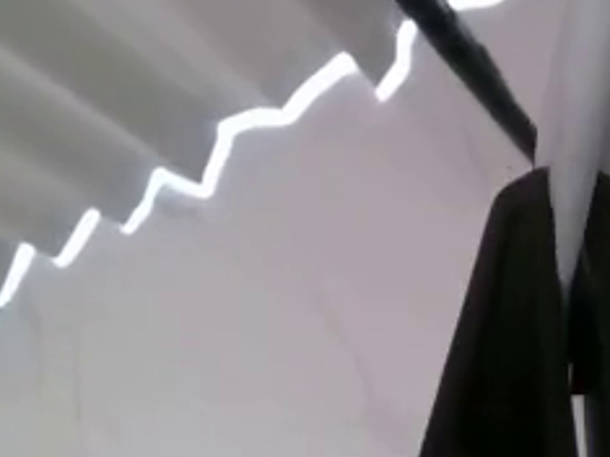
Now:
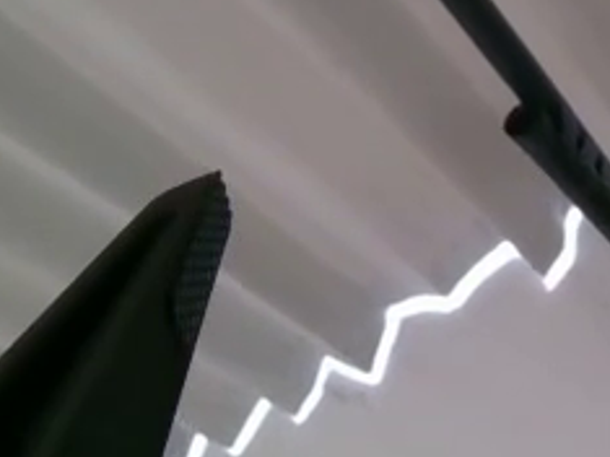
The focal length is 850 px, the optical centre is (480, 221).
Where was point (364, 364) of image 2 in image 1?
[196, 177]
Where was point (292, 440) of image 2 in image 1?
[122, 250]
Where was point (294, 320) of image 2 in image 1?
[126, 131]
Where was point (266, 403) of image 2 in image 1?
[95, 214]
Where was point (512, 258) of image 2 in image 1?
[349, 72]
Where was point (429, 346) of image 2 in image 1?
[263, 160]
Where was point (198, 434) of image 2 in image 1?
[24, 244]
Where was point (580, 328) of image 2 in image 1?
[409, 142]
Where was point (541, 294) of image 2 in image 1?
[373, 108]
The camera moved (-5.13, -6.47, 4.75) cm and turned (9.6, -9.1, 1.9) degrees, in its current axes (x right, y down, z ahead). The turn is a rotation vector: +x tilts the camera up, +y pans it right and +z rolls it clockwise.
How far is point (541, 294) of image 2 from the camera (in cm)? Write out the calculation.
In image 1: (373, 108)
Lens distortion: small
Corrected for the turn = (373, 108) rotated by (-9.6, 9.1, -1.9) degrees = (508, 253)
Parallax in y = 253 - 294 = -41 px
Pixels from centre = 253 - 221 = 32 px
Depth = (focal length * move down - pixels from centre * move ahead) / parallax = (850 * (-6.47) - 32 * 4.75) / (-41) = (-5499.5 - 152) / (-41) = -5651.5 / (-41) = 137.8 cm
